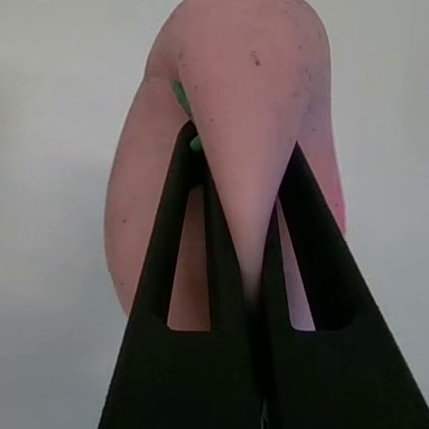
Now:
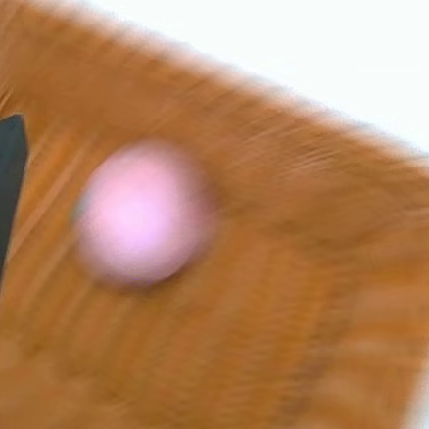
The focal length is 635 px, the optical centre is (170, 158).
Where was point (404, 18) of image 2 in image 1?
out of view
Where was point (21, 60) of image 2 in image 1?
out of view
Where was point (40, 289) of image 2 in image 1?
out of view
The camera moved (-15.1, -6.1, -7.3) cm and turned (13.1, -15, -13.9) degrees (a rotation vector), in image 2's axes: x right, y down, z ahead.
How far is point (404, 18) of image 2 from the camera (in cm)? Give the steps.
Same point in image 1: out of view, so can't triangulate
Depth by eye ~ 42.9 cm
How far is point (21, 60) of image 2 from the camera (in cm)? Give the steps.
Same point in image 1: out of view, so can't triangulate
Depth by eye ~ 38.5 cm
